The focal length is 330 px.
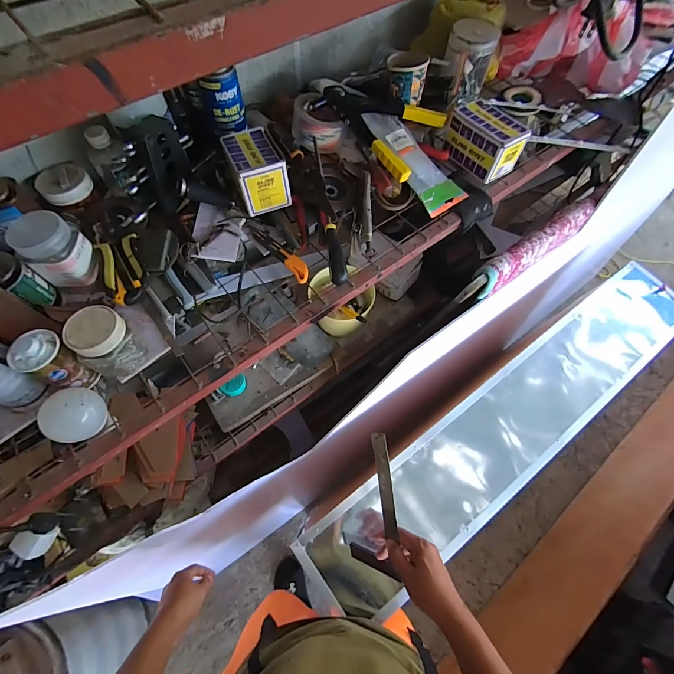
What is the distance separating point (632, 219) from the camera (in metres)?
1.559

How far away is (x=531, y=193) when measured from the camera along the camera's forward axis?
1.189m

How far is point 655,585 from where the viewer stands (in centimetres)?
133.9

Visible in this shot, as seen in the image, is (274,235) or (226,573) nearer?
(274,235)

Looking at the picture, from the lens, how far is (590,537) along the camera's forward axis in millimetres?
1186

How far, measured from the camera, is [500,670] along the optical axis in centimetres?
40.7

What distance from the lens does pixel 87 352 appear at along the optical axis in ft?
1.333

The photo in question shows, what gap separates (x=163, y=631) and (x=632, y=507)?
147.0cm

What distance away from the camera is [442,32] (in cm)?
76.3

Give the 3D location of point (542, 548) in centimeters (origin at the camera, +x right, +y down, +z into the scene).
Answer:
(80.0, 82.3, 130.2)

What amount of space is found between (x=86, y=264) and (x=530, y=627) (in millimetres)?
1724

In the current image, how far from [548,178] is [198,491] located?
1.595m

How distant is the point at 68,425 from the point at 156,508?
80.9 cm

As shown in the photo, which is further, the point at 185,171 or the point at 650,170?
the point at 650,170

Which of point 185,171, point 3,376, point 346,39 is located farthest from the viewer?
point 346,39

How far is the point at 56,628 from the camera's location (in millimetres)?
872

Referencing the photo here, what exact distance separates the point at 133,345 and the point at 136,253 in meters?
0.160

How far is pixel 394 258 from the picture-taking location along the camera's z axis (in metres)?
0.582

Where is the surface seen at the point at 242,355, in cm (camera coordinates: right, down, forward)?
(-14.1, 2.7, 50.0)

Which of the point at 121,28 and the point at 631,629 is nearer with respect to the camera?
the point at 121,28

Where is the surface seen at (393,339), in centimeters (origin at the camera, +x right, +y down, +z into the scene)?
(22.1, 0.8, 129.9)

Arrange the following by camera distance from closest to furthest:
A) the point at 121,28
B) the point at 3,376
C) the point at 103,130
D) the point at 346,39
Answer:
1. the point at 121,28
2. the point at 3,376
3. the point at 103,130
4. the point at 346,39

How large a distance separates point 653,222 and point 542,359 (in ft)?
5.985
